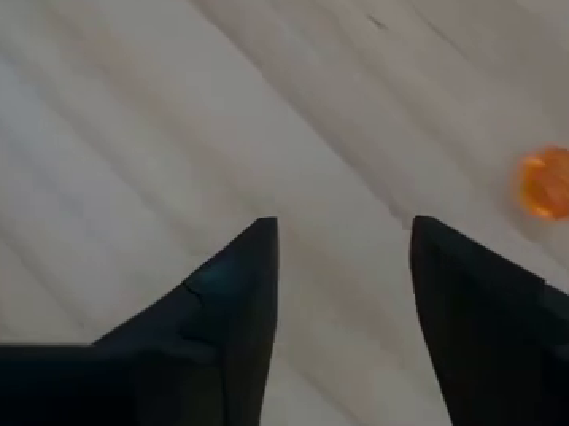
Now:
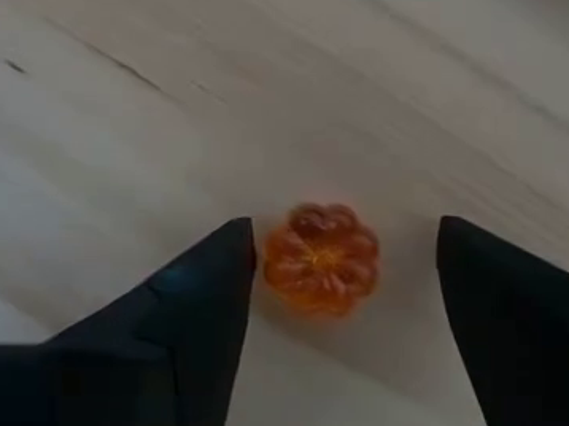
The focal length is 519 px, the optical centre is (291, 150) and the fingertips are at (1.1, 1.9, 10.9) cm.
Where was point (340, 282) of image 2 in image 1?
[564, 198]
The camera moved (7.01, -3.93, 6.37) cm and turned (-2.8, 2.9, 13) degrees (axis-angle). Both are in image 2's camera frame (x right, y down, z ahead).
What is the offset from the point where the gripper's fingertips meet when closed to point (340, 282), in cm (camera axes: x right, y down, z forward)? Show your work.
In image 1: (564, 198)
Lens distortion: small
Without the rotation = (564, 198) rotated by (2.8, -2.9, -13) degrees = (532, 114)
Disparity in x = 532 − 340 = 192 px
Pixels from centre = 532 − 291 = 241 px
Depth = (focal length × move right − pixels from centre × move ahead) ÷ disparity = (519 × 7.01 − 241 × 6.37) ÷ 192 = (3638.19 − 1535.17) ÷ 192 = 2103.02 ÷ 192 = 11.0 cm
Right of the camera = (x − centre x) × depth ÷ focal length = (340 − 291) × 11.0 ÷ 519 = 1.0 cm
Down from the camera = (y − centre y) × depth ÷ focal length = (282 − 150) × 11.0 ÷ 519 = 2.8 cm
From the fingertips = (right, down, depth) − fingertips = (1.0, 2.8, 11.0) − (1.1, 1.9, 10.9) = (-0.1, 0.9, 0.1) cm
Would the fingertips close on that exact spot? yes
